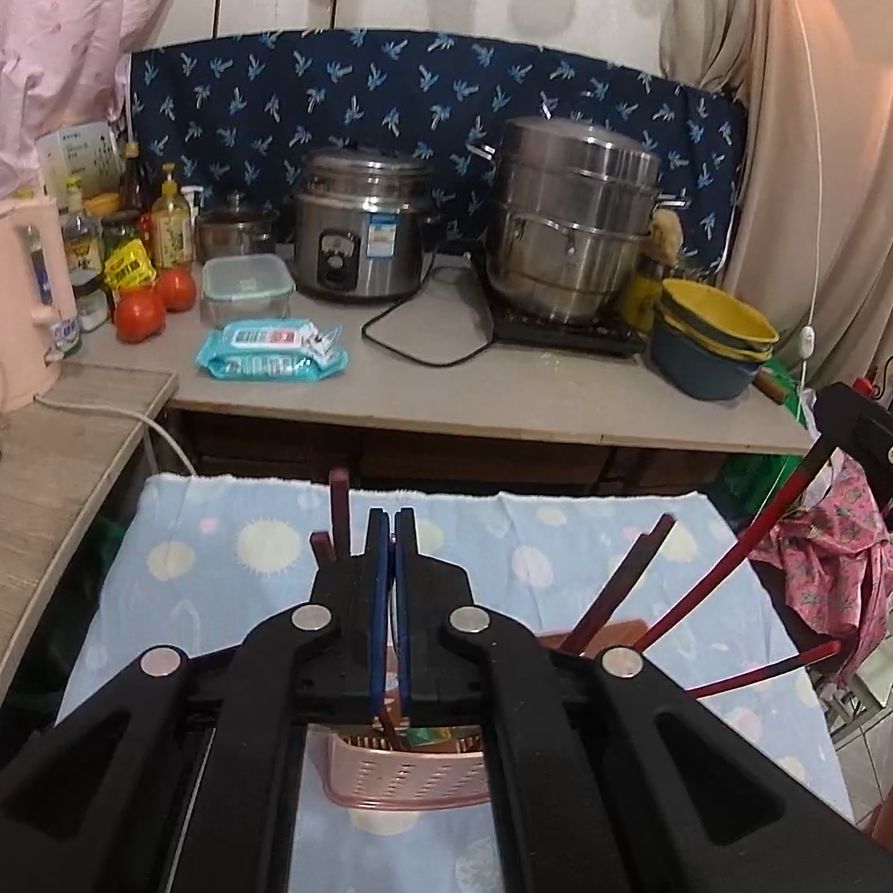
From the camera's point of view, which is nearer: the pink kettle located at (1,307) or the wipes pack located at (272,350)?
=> The pink kettle
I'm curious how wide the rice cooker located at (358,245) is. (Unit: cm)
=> 22.8 centimeters
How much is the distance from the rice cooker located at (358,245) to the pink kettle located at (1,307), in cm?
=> 55.6 centimeters
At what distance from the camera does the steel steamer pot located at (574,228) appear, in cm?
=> 68.1 centimeters
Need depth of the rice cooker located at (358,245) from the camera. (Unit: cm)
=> 78.4 centimeters
